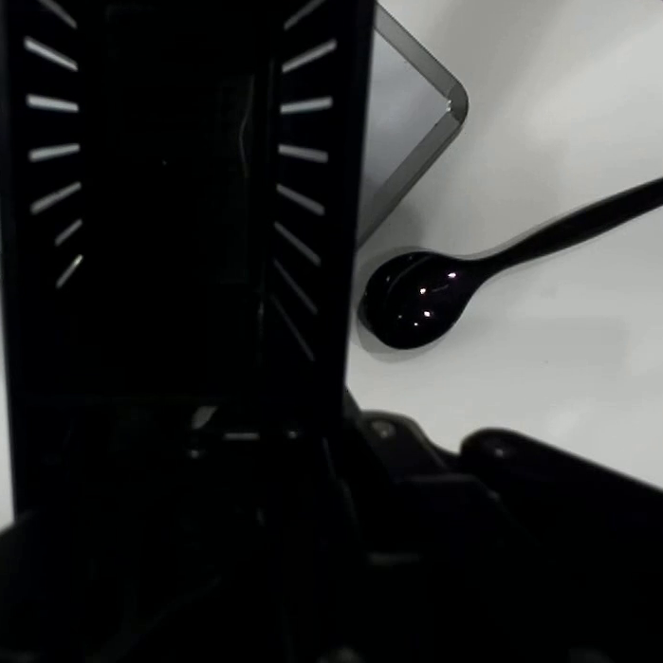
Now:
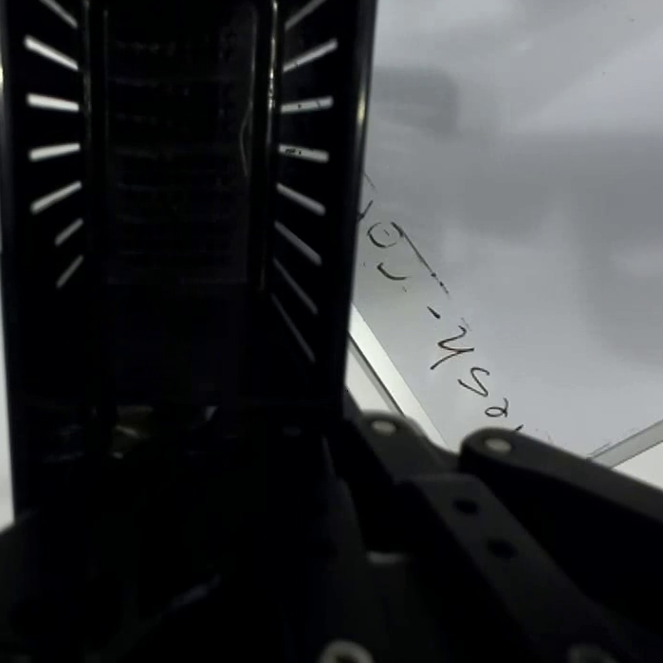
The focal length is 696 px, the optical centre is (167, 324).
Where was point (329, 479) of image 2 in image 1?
on the gripper
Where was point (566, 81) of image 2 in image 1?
out of view
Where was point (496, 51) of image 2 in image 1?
out of view
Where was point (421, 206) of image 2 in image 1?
hidden
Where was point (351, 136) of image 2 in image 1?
moved
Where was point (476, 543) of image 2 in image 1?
on the gripper
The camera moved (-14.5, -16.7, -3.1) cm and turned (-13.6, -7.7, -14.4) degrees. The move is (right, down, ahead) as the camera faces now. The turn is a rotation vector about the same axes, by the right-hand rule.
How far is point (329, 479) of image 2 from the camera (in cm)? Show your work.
In image 1: it moves with the camera, so can't triangulate
Depth by eye ≈ 10.5 cm
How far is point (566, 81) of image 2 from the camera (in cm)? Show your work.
In image 1: out of view, so can't triangulate
Depth by eye ≈ 38.7 cm
